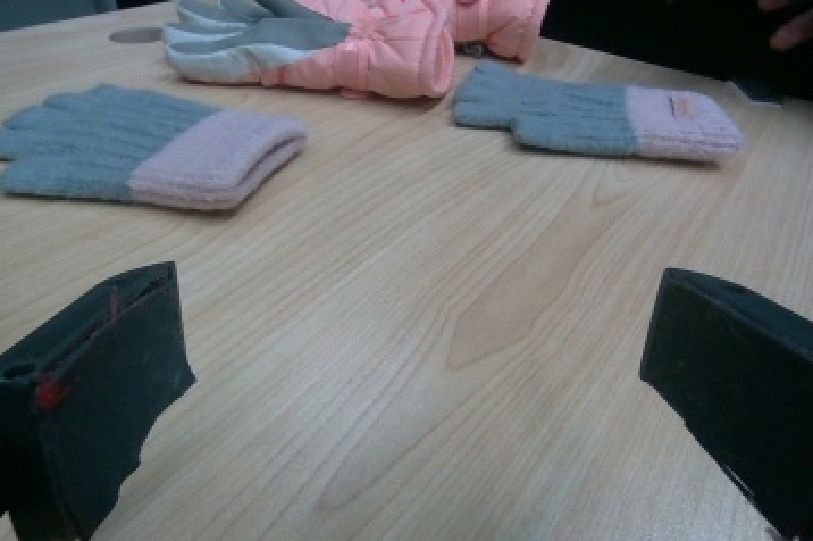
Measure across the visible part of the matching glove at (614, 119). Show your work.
True span: about 15.6 cm
Endpoints: (455, 95), (740, 139)
Apparent span = sqrt((740 - 455)^2 + (139 - 95)^2) = 288 px
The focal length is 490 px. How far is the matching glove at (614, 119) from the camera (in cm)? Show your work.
Depth = focal length * true span / apparent span = 490 * 15.6 / 288 = 26.5 cm
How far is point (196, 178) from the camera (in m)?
0.21
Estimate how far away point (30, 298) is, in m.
0.17
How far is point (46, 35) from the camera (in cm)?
40.8
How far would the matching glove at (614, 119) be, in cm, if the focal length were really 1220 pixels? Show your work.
Depth = focal length * true span / apparent span = 1220 * 15.6 / 288 = 66.1 cm
